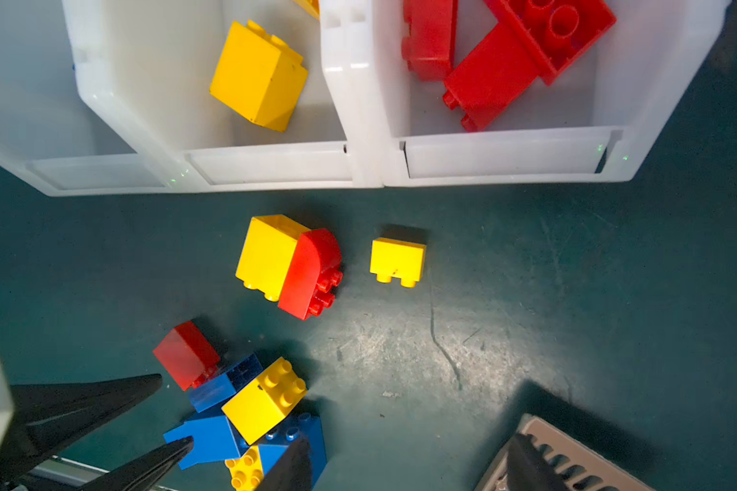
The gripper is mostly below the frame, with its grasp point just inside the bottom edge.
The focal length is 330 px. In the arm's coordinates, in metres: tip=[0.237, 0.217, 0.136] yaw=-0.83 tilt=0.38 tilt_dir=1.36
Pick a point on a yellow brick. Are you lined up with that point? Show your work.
Yellow brick: pixel (274, 233)
Going straight down, the gripper lands at: (440, 322)
Offset right in the image: about -0.097 m
Offset up in the image: about 0.056 m
Image right, in the arm's axes = (cos(yaw), sin(yaw)) = (cos(-0.83), sin(-0.83)) = (0.675, -0.738)
Image up, in the arm's axes = (-sin(yaw), cos(yaw)) = (0.738, 0.675)
Move = offset right * image right + offset up * image up = -0.097 * (0.675, -0.738) + 0.056 * (0.738, 0.675) = (-0.024, 0.109) m
Goal = tip + move = (0.237, 0.217) + (-0.024, 0.109) = (0.213, 0.326) m
Distance to move = sqrt((-0.024)^2 + 0.109^2) = 0.112 m
Lined up (within 0.02 m)? 0.112 >= 0.02, so no
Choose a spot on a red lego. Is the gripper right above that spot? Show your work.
Red lego: pixel (313, 275)
Going straight down, the gripper lands at: (440, 322)
Offset right in the image: about -0.074 m
Offset up in the image: about 0.032 m
Image right, in the arm's axes = (cos(yaw), sin(yaw)) = (cos(-0.83), sin(-0.83)) = (0.675, -0.738)
Image up, in the arm's axes = (-sin(yaw), cos(yaw)) = (0.738, 0.675)
Move = offset right * image right + offset up * image up = -0.074 * (0.675, -0.738) + 0.032 * (0.738, 0.675) = (-0.026, 0.076) m
Goal = tip + move = (0.237, 0.217) + (-0.026, 0.076) = (0.211, 0.293) m
Distance to move = sqrt((-0.026)^2 + 0.076^2) = 0.080 m
Lined up (within 0.02 m)? 0.080 >= 0.02, so no
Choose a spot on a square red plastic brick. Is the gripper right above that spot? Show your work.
Square red plastic brick: pixel (183, 353)
Going straight down, the gripper lands at: (440, 322)
Offset right in the image: about -0.191 m
Offset up in the image: about -0.029 m
Image right, in the arm's axes = (cos(yaw), sin(yaw)) = (cos(-0.83), sin(-0.83)) = (0.675, -0.738)
Image up, in the arm's axes = (-sin(yaw), cos(yaw)) = (0.738, 0.675)
Move = offset right * image right + offset up * image up = -0.191 * (0.675, -0.738) + (-0.029) * (0.738, 0.675) = (-0.150, 0.121) m
Goal = tip + move = (0.237, 0.217) + (-0.150, 0.121) = (0.087, 0.338) m
Distance to move = sqrt((-0.150)^2 + 0.121^2) = 0.193 m
Lined up (within 0.02 m)? 0.193 >= 0.02, so no
